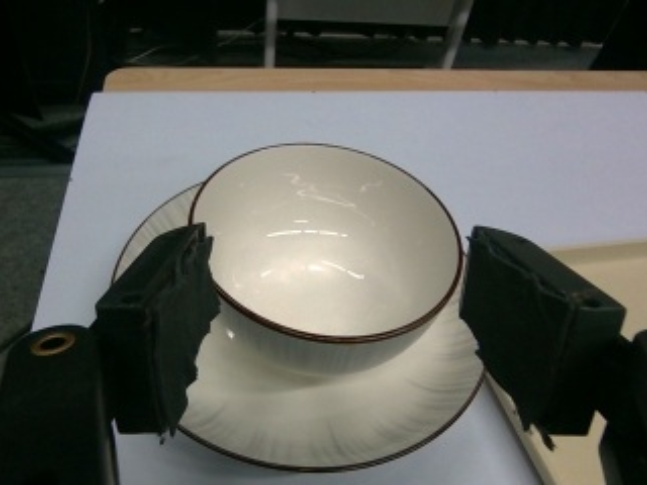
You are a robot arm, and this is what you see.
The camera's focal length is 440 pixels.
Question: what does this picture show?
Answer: a robot gripper's two dark jaws are on either side of a white bowl with a brown rim, which sits on a matching plate on a pale tabletop.

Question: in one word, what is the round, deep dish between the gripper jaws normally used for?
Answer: eating

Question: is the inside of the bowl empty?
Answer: yes, there's nothing inside the bowl.

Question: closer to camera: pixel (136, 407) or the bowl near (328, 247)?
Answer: pixel (136, 407)

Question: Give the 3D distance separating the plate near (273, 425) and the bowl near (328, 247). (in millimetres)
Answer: 104

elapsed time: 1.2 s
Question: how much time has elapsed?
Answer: 1.2 seconds

